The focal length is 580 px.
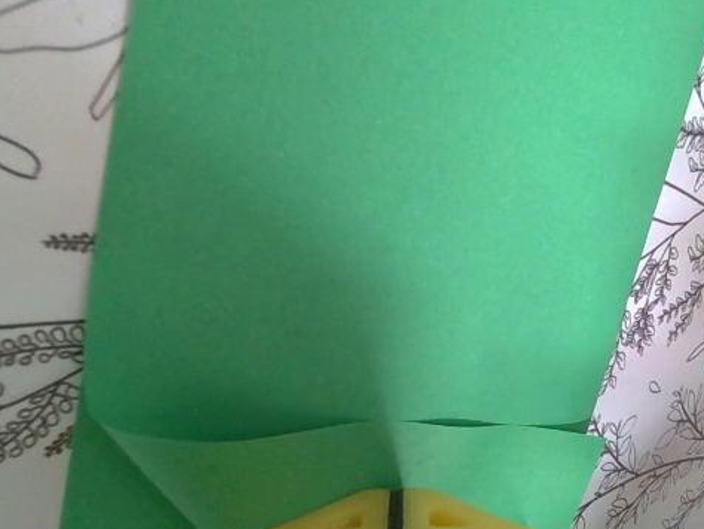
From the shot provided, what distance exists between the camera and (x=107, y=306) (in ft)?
0.214

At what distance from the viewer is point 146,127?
0.064 m

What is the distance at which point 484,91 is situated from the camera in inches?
3.38

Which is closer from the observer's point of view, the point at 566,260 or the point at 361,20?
the point at 361,20

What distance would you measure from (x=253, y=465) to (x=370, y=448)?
0.062 feet

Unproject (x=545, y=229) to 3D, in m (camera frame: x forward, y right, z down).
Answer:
(0.097, 0.033, -0.006)

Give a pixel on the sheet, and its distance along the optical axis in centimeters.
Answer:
[395,213], 8.2 centimeters

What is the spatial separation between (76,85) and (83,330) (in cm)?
2.5

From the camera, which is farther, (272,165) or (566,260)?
(566,260)

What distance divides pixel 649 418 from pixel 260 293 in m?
0.104

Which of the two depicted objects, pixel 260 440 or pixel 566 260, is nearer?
pixel 260 440

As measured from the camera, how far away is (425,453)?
9.3 cm

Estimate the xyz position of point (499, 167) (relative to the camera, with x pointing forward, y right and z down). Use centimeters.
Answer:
(9.0, 2.3, -1.5)

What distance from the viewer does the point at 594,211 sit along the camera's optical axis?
0.339 ft

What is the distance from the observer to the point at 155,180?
0.215 ft

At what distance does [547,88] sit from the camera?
9.2cm

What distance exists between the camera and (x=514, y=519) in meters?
0.108
